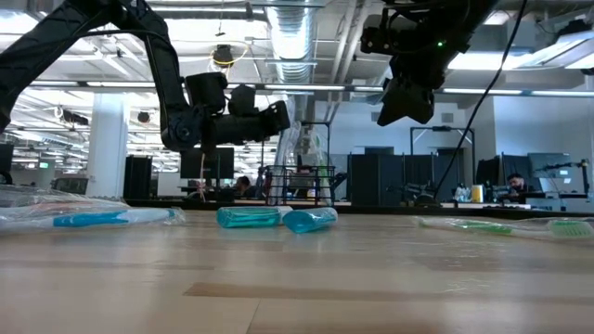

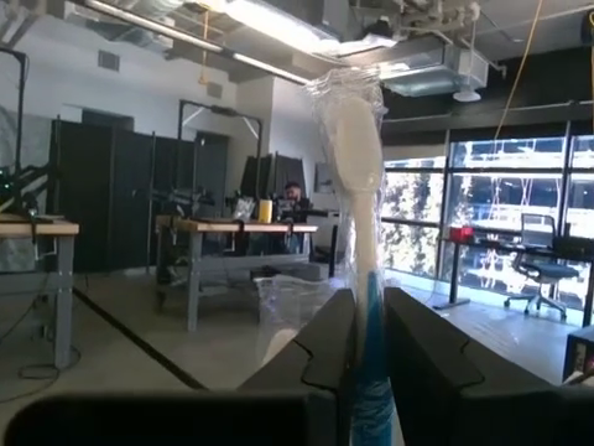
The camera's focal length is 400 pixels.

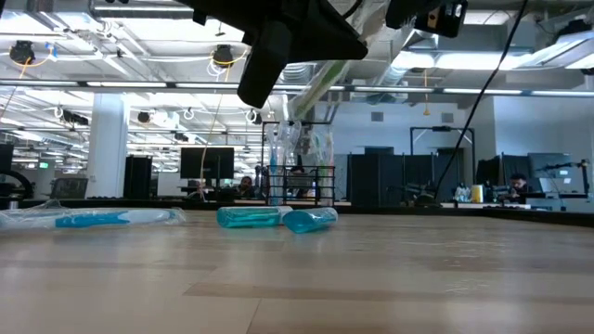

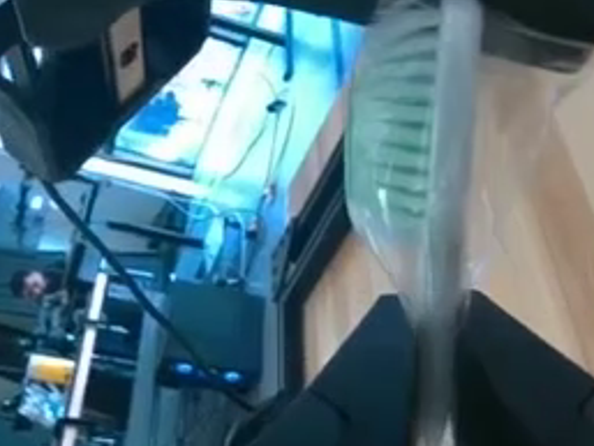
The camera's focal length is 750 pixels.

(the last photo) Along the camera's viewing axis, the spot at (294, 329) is 0.69 m out.
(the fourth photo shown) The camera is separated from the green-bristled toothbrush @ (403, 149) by 0.09 m.
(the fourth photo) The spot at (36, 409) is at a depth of 3.63 m.
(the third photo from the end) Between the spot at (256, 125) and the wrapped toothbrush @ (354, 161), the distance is 4.76 m.
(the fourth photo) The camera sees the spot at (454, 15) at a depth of 0.08 m.
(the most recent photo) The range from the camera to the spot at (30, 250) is 4.08 m.
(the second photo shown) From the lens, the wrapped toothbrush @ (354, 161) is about 0.09 m away.
